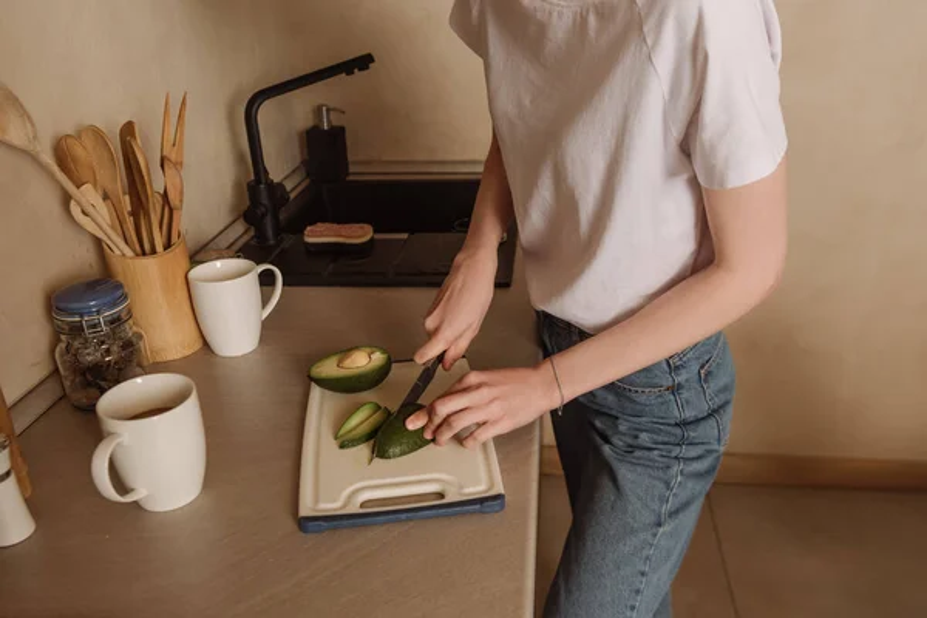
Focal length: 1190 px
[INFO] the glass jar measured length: 0.13 m
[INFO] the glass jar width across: 0.09 m
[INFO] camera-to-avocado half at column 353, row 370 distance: 1.24 m
